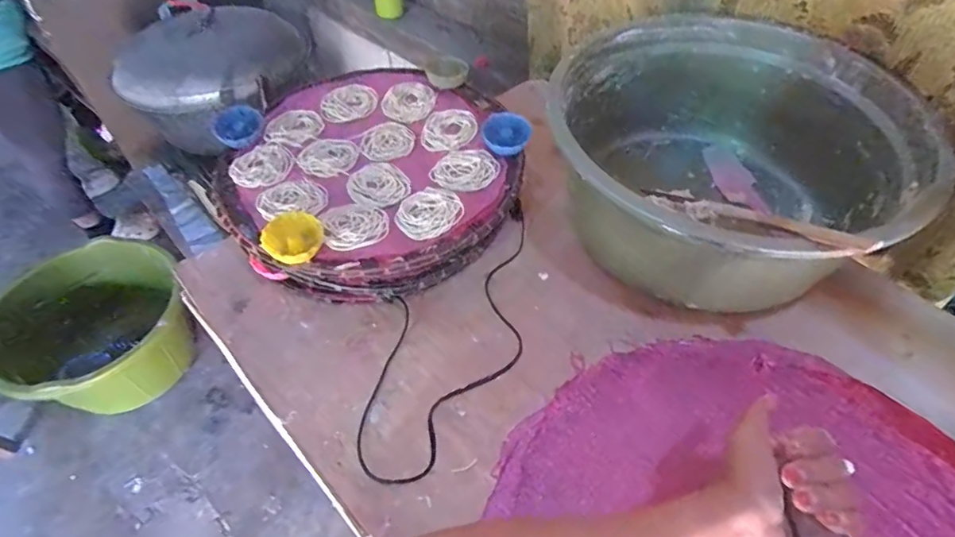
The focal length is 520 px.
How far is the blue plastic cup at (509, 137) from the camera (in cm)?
65.4
